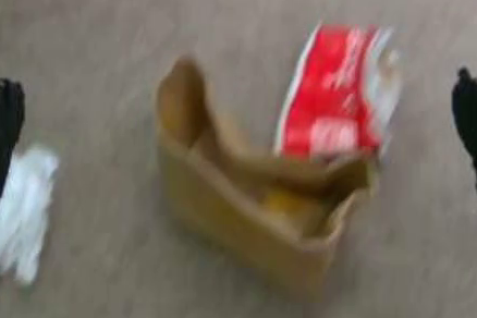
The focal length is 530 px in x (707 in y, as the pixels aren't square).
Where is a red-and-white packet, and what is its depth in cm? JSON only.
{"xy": [345, 89], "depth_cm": 47.2}
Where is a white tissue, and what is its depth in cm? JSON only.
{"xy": [14, 240], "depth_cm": 37.6}
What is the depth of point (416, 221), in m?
0.426
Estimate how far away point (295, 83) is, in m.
0.495
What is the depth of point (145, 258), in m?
0.390
